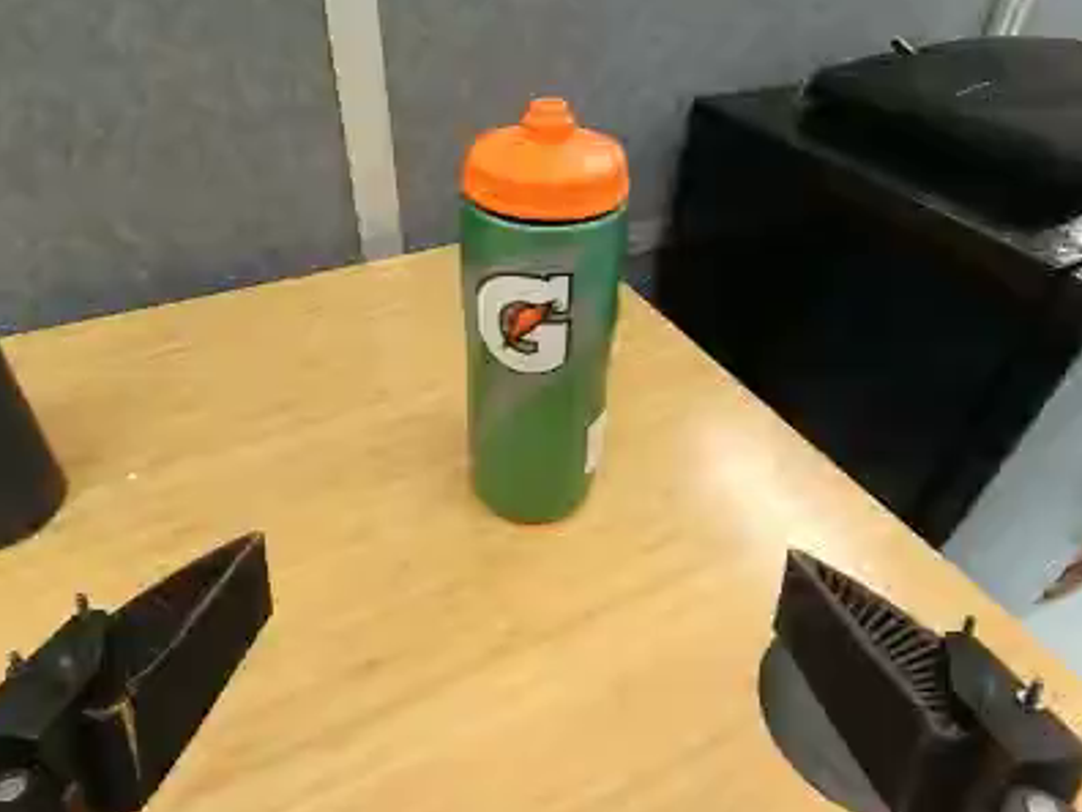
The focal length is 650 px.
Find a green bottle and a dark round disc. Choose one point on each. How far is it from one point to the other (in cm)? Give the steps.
Green bottle: pixel (536, 381), depth: about 30.7 cm
Dark round disc: pixel (796, 723), depth: about 29.1 cm
Offset in the image plane: about 19.3 cm
Depth offset = 30.7 - 29.1 = 1.6 cm
Straight-line distance = sqrt(offset in the image plane^2 + depth offset^2) = sqrt(19.3^2 + 1.6^2) = 19.4 cm
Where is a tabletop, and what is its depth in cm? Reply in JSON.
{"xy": [362, 687], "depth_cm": 30.0}
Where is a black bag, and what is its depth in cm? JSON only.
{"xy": [1017, 110], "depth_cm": 52.4}
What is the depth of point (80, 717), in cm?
11.2
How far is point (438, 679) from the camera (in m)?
0.304
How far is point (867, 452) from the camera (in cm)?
61.4
